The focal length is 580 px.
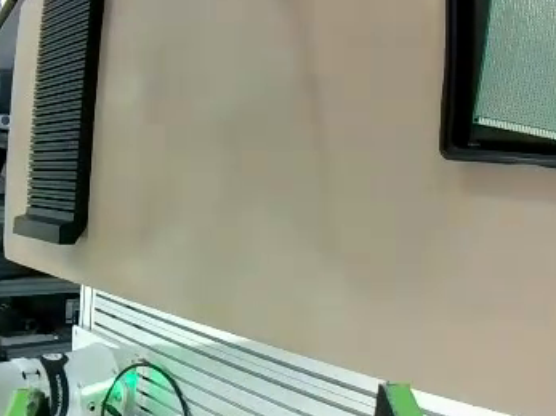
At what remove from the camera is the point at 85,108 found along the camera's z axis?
83.6cm

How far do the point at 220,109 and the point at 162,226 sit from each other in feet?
0.57

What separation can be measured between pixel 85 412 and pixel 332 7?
814 millimetres

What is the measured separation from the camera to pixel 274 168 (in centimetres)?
60.8

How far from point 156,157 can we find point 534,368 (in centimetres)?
52.5

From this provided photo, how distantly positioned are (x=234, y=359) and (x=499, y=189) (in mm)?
526

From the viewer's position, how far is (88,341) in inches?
43.27

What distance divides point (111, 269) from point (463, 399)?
1.753 ft

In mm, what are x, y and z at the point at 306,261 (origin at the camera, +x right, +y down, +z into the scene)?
(29, 53, 575)

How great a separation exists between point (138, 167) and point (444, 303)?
1.517ft

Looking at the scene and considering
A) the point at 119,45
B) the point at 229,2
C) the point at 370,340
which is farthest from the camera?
the point at 119,45

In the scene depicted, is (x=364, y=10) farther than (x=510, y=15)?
Yes

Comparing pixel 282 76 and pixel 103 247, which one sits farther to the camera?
pixel 103 247

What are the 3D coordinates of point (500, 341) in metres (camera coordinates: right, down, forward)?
(0.185, 0.106, 0.441)

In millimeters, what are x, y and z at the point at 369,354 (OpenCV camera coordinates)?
(87, 135, 522)

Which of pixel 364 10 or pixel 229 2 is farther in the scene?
pixel 229 2

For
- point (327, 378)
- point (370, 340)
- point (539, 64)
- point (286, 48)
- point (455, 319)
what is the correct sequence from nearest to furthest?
point (539, 64), point (455, 319), point (370, 340), point (286, 48), point (327, 378)

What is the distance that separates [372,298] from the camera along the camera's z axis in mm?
525

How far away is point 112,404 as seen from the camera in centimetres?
99.0

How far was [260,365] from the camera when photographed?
2.659ft

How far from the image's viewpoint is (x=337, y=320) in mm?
549

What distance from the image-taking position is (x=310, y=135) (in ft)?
1.90

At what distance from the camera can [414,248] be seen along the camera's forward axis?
1.636 ft
